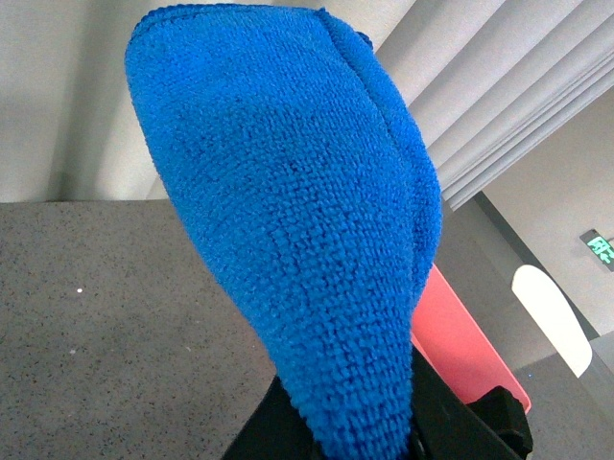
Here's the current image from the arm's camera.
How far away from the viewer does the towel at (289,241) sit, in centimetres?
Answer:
That's 7.2 cm.
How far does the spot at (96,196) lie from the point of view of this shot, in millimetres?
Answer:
About 472 mm.
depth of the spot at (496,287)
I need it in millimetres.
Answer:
959 mm, roughly.
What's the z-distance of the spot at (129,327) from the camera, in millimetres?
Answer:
392 mm or so.
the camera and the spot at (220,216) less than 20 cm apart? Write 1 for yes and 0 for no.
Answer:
1
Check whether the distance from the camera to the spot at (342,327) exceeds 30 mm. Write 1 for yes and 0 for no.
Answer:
1
